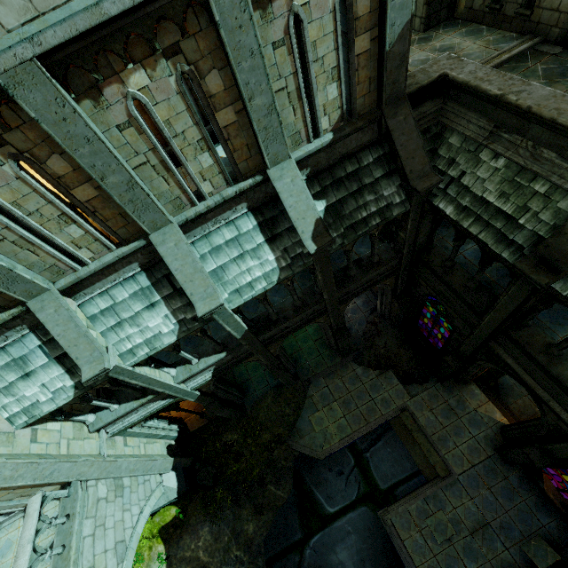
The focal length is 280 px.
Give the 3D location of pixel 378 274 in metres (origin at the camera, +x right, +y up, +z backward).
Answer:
(3.59, 0.35, -10.79)

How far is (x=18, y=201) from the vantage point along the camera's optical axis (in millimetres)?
5270

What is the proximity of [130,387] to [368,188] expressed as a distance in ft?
32.2

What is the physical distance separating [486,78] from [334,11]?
13.3 feet

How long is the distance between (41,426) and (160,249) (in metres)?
6.83

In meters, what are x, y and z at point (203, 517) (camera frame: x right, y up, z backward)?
(-3.61, -10.52, -12.78)

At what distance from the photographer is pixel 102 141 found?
4945 millimetres

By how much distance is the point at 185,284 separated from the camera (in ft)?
23.1

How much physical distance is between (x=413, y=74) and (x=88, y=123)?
7.69 m

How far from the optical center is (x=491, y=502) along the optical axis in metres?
11.0

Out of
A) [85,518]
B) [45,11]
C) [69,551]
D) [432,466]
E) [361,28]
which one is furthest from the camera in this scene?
[432,466]

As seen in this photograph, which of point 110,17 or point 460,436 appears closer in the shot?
point 110,17

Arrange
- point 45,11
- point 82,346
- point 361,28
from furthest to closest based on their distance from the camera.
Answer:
point 82,346 > point 361,28 > point 45,11

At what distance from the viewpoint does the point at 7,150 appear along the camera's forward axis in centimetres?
469

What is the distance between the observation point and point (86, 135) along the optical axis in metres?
4.79

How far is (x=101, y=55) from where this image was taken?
14.3 ft

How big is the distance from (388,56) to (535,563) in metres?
16.1

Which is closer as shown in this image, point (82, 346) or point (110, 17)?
point (110, 17)

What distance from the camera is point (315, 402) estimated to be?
565 inches

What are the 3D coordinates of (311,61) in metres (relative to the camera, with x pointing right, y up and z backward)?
(0.56, 4.43, -5.66)

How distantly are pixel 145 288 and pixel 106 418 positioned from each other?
565cm

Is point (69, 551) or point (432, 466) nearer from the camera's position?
point (69, 551)

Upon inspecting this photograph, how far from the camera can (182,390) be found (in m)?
10.3
